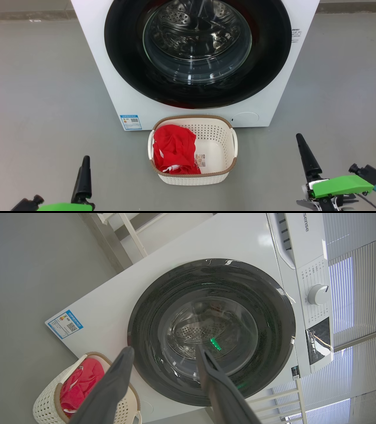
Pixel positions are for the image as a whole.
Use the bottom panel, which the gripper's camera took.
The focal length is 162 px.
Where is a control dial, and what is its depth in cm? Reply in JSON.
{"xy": [317, 294], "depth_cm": 38.0}
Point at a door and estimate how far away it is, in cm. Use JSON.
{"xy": [156, 307], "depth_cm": 41.6}
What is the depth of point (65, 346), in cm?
53.2
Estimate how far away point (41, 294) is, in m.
0.527
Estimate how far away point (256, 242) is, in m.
0.342
